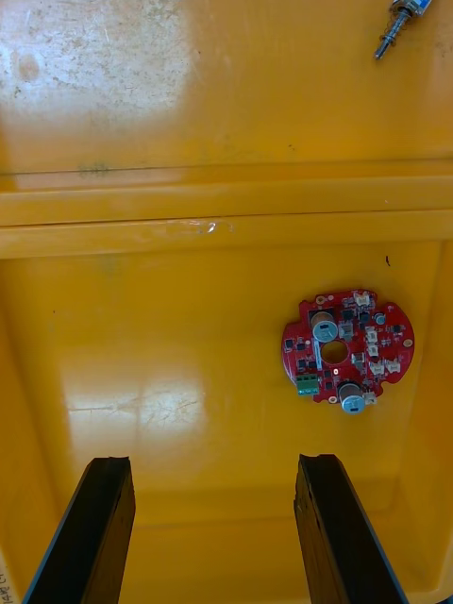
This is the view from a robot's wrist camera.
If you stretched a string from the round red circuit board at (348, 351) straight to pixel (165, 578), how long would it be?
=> Around 0.244 m
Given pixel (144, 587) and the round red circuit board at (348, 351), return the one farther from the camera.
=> Pixel (144, 587)
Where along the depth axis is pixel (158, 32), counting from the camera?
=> Around 0.197 m
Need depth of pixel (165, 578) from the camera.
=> Around 0.307 m
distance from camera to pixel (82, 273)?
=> Around 0.245 m
